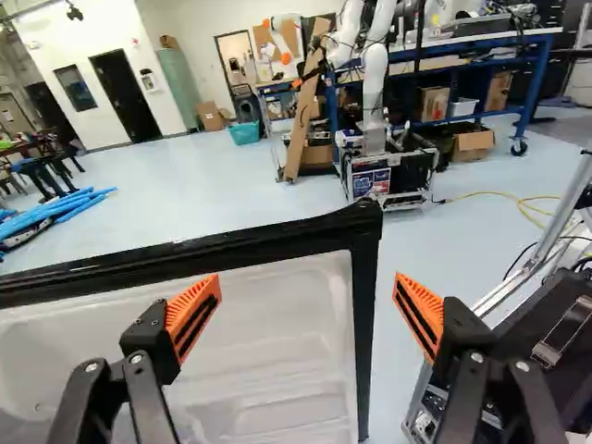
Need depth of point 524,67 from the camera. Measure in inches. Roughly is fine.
74 in
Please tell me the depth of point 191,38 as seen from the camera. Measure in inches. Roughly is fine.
202 in
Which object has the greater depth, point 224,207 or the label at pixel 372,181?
point 224,207
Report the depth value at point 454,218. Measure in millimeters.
1479 mm
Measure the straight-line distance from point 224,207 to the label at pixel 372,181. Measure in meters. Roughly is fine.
1.39 m
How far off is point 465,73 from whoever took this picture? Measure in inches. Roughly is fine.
79 in
